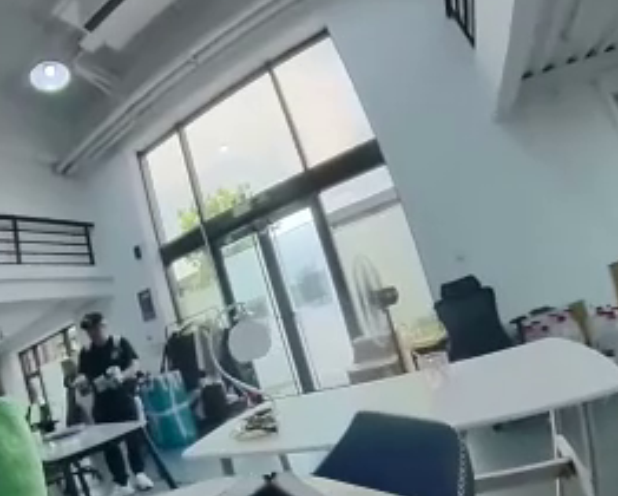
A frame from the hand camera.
How far away does the spot at pixel (557,114) sit from the point where this was shot (m)? No need to be exact.
About 3.1m.
I'm trying to figure out if the spot at pixel (470,187) or the spot at pixel (178,5) is closer to the camera. Which?
Closer: the spot at pixel (470,187)
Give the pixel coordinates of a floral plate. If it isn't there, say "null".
null
Can the camera see the blue chair right now?
yes
